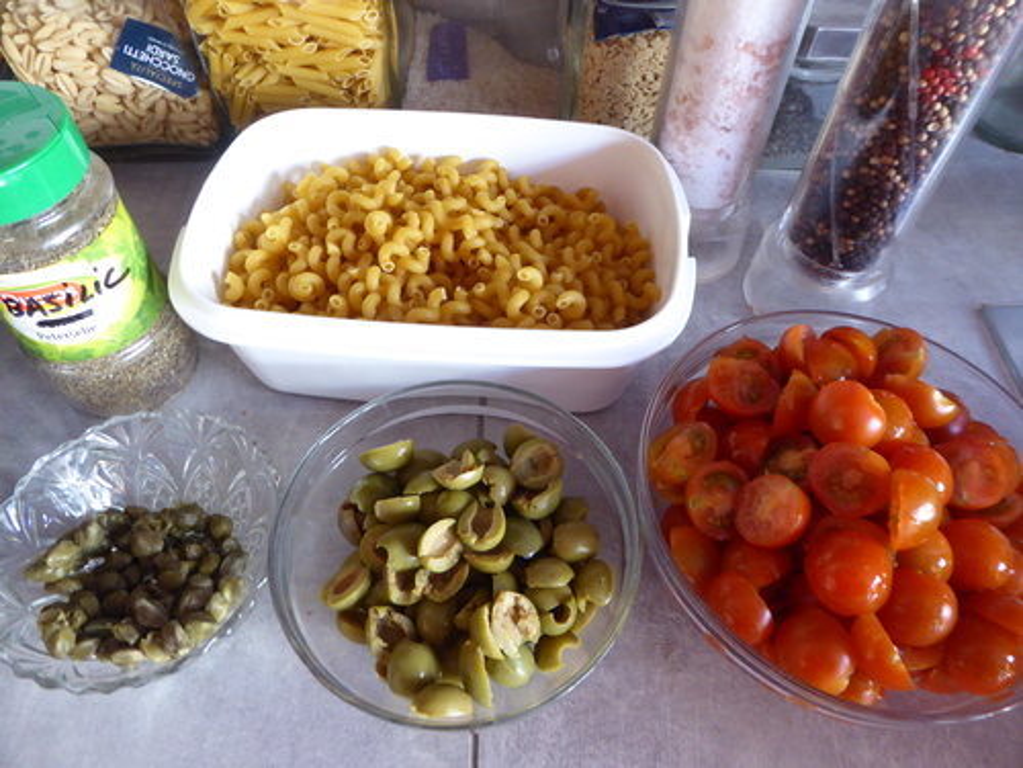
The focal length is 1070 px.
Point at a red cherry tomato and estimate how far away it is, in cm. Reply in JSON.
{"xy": [848, 572], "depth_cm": 33.4}
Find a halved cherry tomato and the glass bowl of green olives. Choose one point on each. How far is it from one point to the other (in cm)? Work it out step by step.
Halved cherry tomato: at (850, 478), depth ≈ 35.0 cm
Glass bowl of green olives: at (455, 553), depth ≈ 36.8 cm
Offset across the image ≈ 13.3 cm
Depth offset = 36.8 - 35.0 = 1.8 cm
Distance = √(offset across the image² + depth offset²) = √(13.3² + 1.8²) = 13.4 cm
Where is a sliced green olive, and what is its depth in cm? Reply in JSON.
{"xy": [440, 701], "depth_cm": 34.3}
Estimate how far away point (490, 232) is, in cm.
45.9
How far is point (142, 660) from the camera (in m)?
0.359
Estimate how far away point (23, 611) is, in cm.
38.3
